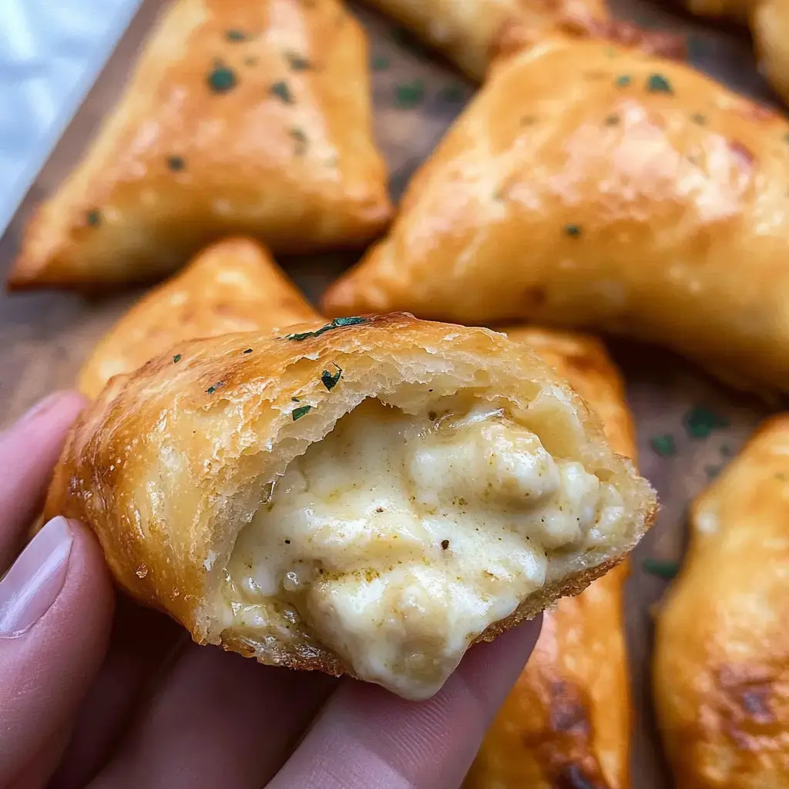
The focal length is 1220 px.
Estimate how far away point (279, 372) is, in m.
0.138
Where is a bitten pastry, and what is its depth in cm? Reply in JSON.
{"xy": [350, 494], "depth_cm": 14.6}
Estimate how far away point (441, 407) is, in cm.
14.9
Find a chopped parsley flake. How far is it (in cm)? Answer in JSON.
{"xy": [327, 327], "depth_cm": 14.7}
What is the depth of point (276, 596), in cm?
14.7
